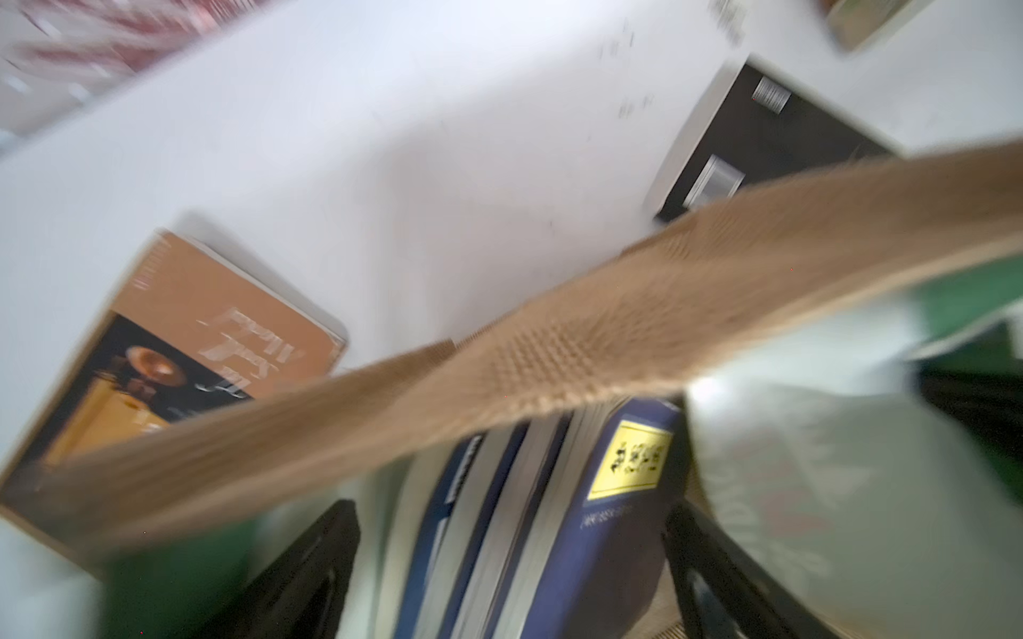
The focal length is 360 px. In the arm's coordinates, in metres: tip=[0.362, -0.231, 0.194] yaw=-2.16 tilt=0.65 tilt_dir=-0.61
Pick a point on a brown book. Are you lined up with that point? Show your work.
Brown book: at (182, 331)
Where the gripper would land if it went straight down: (505, 429)
Error right in the image: about -0.235 m
Error up in the image: about 0.067 m
Image right, in the arm's axes = (cos(yaw), sin(yaw)) = (cos(-2.16), sin(-2.16)) = (-0.556, -0.831)
Image up, in the arm's axes = (-sin(yaw), cos(yaw)) = (0.831, -0.556)
Move = error right * image right + error up * image up = -0.235 * (-0.556, -0.831) + 0.067 * (0.831, -0.556) = (0.186, 0.158) m
Target = tip + move = (0.362, -0.231) + (0.186, 0.158) = (0.548, -0.073) m
Length of the move = sqrt(0.186^2 + 0.158^2) = 0.244 m
Lined up (within 0.02 m)? 0.244 >= 0.02, so no
